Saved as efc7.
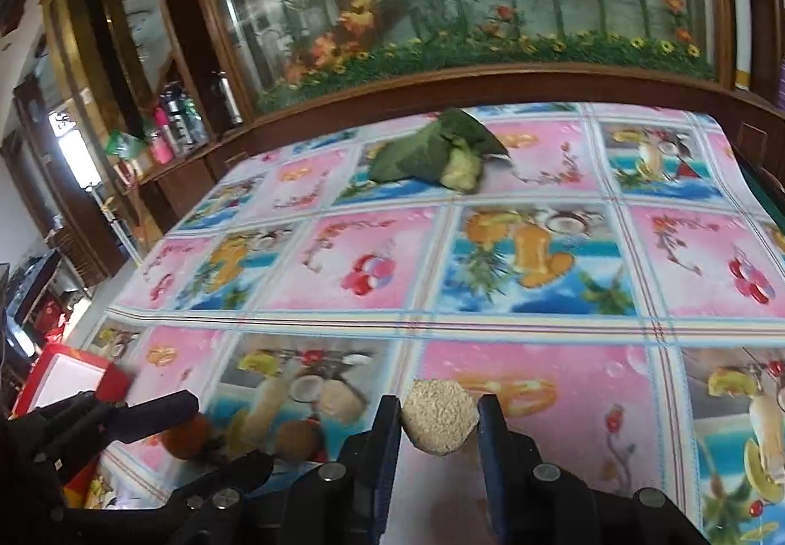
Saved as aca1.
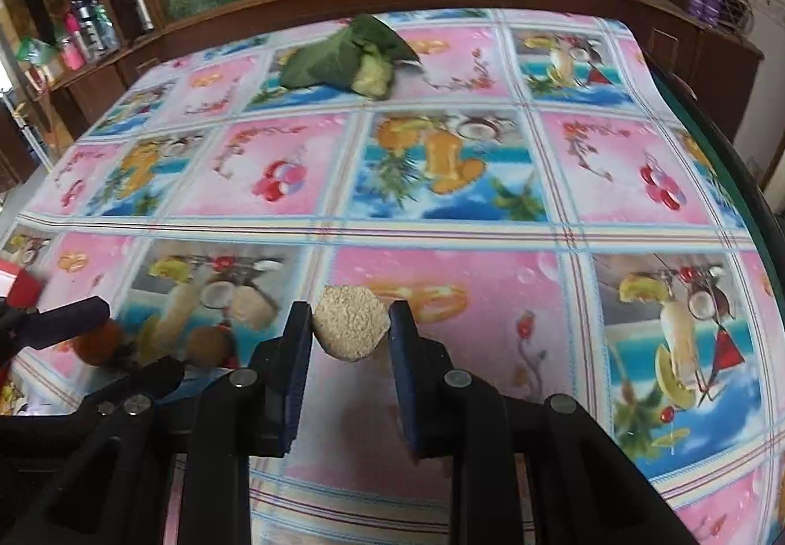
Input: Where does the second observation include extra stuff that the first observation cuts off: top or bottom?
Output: bottom
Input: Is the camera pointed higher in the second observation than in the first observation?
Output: no
